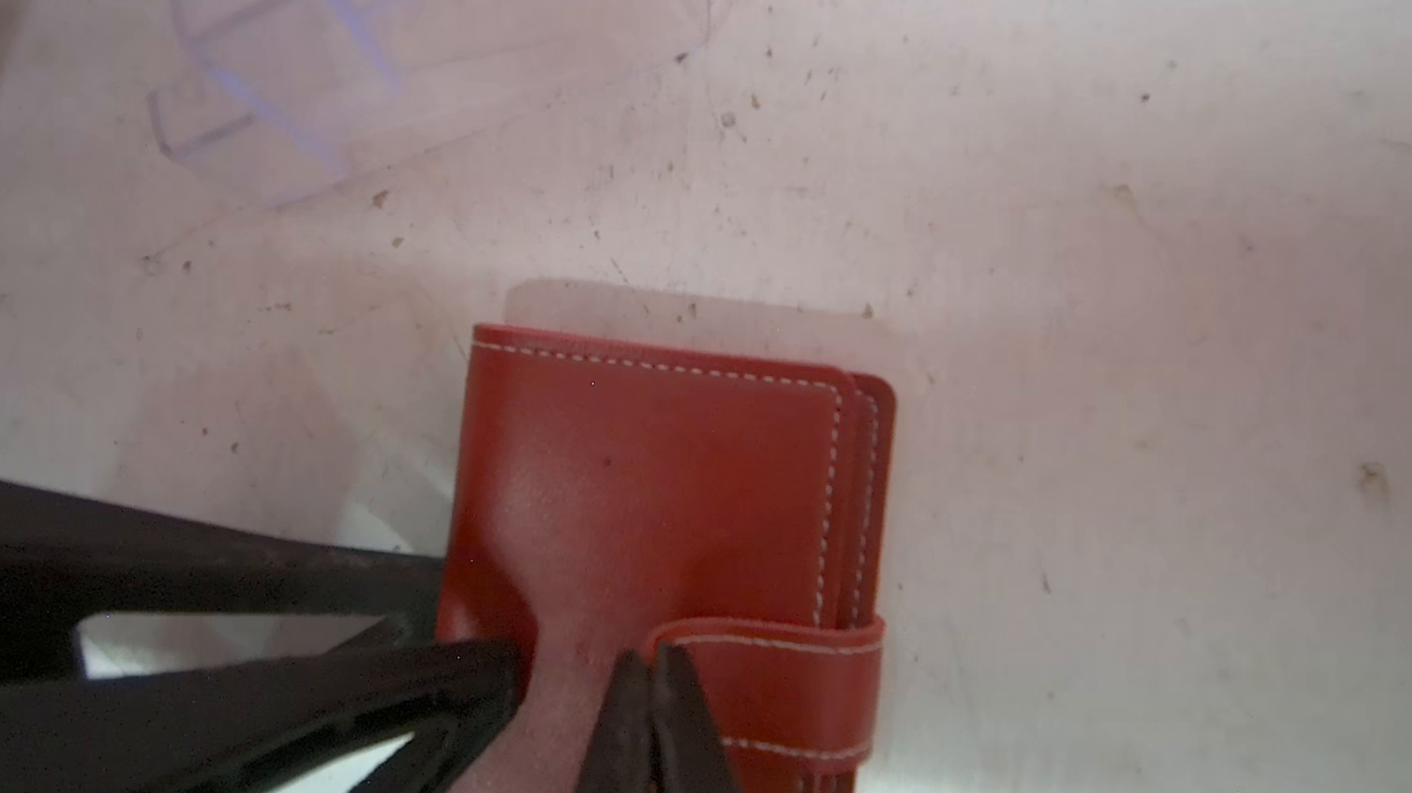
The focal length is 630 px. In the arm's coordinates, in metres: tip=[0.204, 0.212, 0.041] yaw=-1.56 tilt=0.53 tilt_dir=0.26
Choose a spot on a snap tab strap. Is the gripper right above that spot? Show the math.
Snap tab strap: pixel (784, 678)
Going straight down, the gripper lands at: (648, 638)
Error right in the image ≈ 0.023 m
Error up in the image ≈ -0.004 m
Image right, in the arm's axes = (cos(yaw), sin(yaw)) = (cos(-1.56), sin(-1.56)) = (0.011, -1.000)
Image up, in the arm's axes = (-sin(yaw), cos(yaw)) = (1.000, 0.011)
Move = error right × image right + error up × image up = 0.023 × (0.011, -1.000) + (-0.004) × (1.000, 0.011) = (-0.004, -0.023) m
Target = tip + move = (0.204, 0.212) + (-0.004, -0.023) = (0.200, 0.189) m
Length of the move = √((-0.004)² + (-0.023)²) = 0.023 m
Lined up (within 0.02 m)? 0.023 ≥ 0.02, so no
